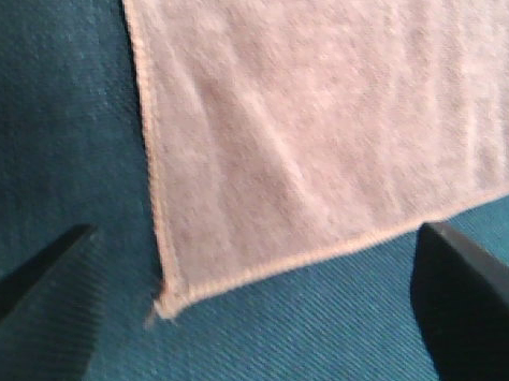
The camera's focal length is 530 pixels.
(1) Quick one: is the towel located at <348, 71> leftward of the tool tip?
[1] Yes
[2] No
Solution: [2] No
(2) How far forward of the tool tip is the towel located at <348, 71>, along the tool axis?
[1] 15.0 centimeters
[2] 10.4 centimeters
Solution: [2] 10.4 centimeters
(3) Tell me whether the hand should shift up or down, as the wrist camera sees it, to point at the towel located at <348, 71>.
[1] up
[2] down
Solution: [1] up
